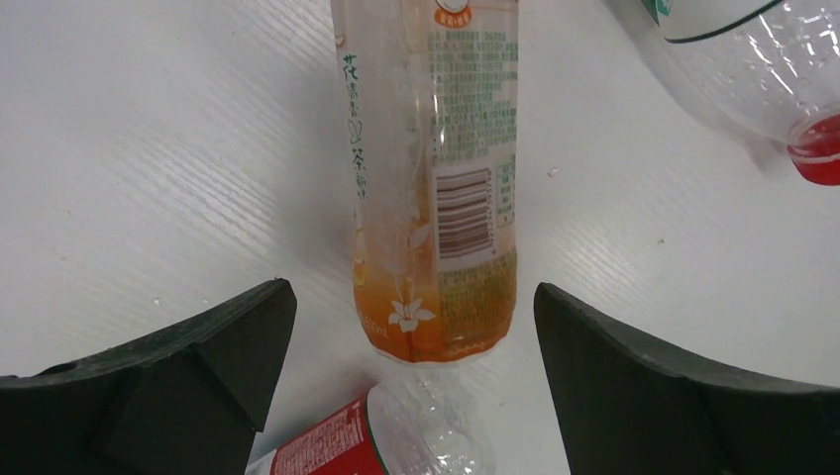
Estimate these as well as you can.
(1) Left or right: where is the barcode at (465, 188) relative to the jaws?
Solution: right
(2) Estimate depth: the bottle at (406, 430). I need it in centimetres. Number only.
Solution: 18.0
(3) how far sideways is the bottle at (406, 430) from the tool tip
I need it in centimetres.
Solution: left by 0.3
(4) How far does the arm still need to advance before the fingertips are even with the barcode at (465, 188) in centimetres? Number only.
Solution: 1.8
